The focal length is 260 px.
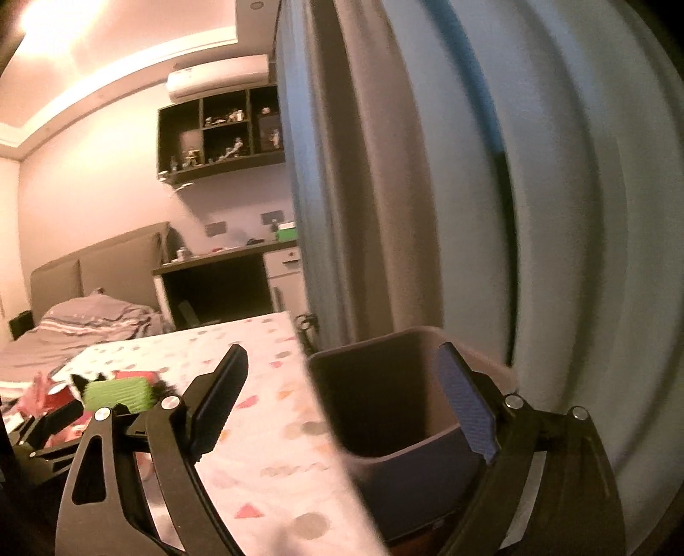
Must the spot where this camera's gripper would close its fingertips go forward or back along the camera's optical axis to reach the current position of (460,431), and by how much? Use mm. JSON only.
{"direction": "forward", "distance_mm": 78}

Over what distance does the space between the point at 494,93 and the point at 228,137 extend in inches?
75.74

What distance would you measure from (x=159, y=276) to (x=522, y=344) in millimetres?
1669

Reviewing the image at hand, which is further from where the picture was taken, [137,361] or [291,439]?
[137,361]

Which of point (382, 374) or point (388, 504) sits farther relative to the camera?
point (382, 374)

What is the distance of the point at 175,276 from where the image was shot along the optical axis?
58.85 inches

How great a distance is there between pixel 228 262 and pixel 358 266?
4.374 ft

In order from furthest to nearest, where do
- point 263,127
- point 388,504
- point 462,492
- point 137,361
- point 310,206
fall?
point 263,127, point 310,206, point 137,361, point 462,492, point 388,504

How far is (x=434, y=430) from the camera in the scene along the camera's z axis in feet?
1.45

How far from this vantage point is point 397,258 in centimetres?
44.8

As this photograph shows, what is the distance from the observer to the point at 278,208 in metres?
1.99

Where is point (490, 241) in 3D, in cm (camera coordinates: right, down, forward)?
(17.7, -4.6, 27.7)

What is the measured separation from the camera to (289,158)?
1.24 meters

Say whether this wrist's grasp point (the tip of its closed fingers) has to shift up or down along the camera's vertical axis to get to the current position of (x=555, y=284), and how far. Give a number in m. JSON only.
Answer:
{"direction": "up", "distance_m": 0.033}

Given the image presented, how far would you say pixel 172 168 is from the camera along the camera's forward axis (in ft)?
5.00

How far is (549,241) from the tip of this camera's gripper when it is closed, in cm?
20.2

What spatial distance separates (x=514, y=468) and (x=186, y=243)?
219.0 centimetres

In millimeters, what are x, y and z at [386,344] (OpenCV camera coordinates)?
(76, 107, 428)

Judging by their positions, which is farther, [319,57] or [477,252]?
[319,57]

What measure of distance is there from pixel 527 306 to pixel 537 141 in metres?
0.16

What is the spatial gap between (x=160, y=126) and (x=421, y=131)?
6.498ft

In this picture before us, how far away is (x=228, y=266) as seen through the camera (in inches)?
64.41

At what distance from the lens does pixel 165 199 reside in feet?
5.51

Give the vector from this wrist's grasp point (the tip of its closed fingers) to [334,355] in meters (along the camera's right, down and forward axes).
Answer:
(-0.012, 0.080, 0.271)

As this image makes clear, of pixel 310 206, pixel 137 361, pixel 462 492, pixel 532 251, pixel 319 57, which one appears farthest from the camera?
pixel 310 206

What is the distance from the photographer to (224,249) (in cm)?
189.2

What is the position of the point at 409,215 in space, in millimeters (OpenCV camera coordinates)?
(112, -105, 413)
